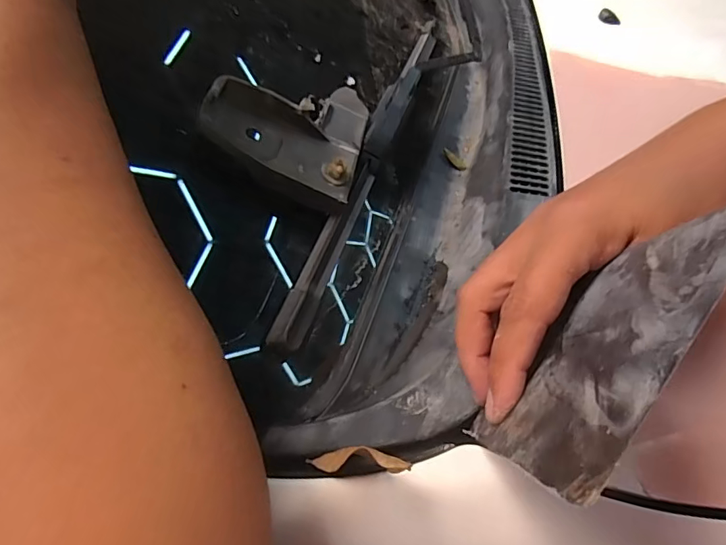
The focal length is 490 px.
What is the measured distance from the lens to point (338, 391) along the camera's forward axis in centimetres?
24.7

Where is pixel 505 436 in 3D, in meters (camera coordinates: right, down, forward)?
(0.056, 0.064, 0.183)

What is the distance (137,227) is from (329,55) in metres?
0.275

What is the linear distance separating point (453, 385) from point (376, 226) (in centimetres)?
12.1

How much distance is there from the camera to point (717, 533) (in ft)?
0.738

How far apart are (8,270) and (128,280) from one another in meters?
0.027

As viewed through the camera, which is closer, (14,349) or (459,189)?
(14,349)

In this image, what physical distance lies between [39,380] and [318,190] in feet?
0.612

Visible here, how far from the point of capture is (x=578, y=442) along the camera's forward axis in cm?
13.0

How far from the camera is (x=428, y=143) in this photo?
0.394m

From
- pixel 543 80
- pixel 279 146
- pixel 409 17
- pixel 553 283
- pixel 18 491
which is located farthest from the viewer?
pixel 409 17

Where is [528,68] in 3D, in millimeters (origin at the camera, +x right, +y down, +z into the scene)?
(153, -187, 445)

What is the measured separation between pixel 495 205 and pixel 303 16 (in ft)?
0.706

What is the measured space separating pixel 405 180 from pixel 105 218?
0.233 metres

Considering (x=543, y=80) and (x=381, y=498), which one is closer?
(x=381, y=498)

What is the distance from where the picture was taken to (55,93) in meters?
0.159

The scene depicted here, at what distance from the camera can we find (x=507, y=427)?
0.188m

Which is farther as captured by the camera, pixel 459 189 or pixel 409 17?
pixel 409 17

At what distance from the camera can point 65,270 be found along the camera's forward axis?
0.443 ft

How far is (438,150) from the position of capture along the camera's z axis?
1.283 feet

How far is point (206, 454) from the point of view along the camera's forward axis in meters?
0.131

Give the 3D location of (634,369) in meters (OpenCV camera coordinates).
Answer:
(0.074, 0.026, 0.127)

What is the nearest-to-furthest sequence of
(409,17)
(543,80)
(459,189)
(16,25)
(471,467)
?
(16,25), (471,467), (459,189), (543,80), (409,17)
